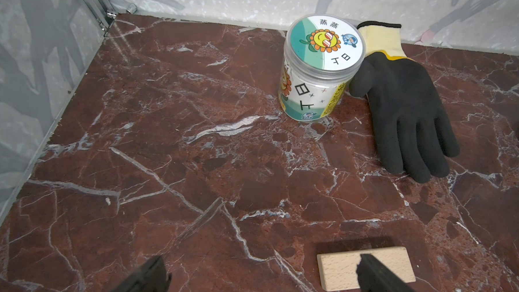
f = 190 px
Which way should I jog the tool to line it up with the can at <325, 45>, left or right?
Right
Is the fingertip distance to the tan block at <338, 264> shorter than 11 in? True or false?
True
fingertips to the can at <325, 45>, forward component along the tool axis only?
0.163 m
